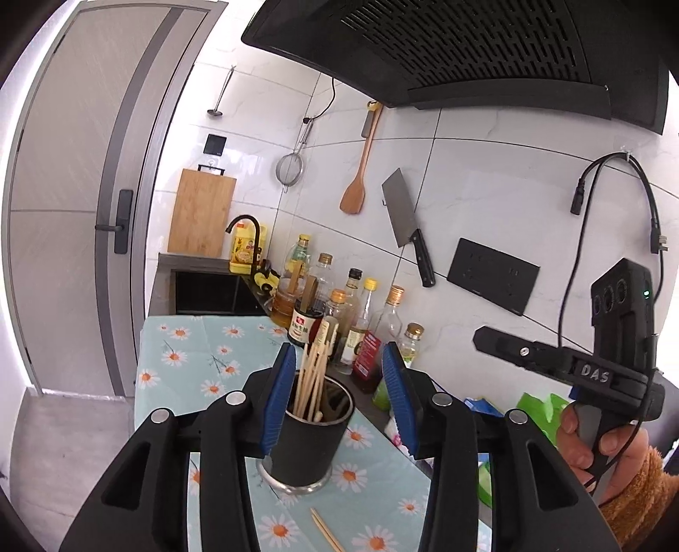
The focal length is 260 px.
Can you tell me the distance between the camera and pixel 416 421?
0.07 m

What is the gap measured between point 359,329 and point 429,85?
0.59 metres

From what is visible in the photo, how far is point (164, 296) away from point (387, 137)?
2.735ft

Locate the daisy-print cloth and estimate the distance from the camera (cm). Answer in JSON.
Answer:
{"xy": [191, 364], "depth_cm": 48.1}

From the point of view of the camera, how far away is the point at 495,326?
405 millimetres

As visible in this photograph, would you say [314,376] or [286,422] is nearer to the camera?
[286,422]

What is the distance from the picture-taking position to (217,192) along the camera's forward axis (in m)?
0.98

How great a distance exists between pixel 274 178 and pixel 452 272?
95.1cm

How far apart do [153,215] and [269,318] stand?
69.6cm

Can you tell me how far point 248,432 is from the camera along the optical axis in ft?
0.22

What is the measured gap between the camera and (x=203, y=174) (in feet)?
3.02

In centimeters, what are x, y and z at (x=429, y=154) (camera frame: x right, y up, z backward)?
(20.3, 29.9, -52.8)

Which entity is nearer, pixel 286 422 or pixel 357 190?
pixel 286 422

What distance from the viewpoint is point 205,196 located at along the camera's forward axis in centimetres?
95.8

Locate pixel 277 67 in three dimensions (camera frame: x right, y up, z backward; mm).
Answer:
(-295, 999, -874)

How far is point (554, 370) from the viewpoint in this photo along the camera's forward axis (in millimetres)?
112

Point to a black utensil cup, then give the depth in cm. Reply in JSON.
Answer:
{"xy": [309, 442], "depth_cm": 26.0}

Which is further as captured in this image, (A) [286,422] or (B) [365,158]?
(B) [365,158]

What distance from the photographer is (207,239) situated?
1.03 m

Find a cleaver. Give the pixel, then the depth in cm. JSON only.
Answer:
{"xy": [407, 229], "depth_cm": 56.4}
